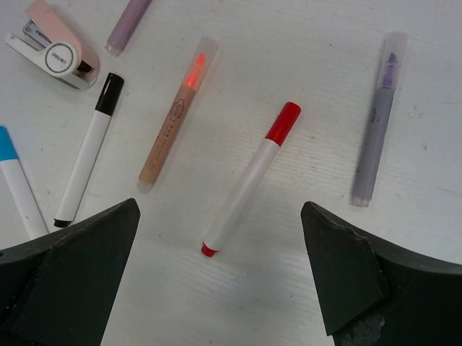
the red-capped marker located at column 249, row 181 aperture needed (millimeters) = 14
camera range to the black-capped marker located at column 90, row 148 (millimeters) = 211
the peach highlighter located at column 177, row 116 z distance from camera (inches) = 8
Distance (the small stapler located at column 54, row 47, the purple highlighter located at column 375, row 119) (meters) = 0.23
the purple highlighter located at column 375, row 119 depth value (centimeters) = 19
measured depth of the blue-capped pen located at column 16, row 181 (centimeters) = 22
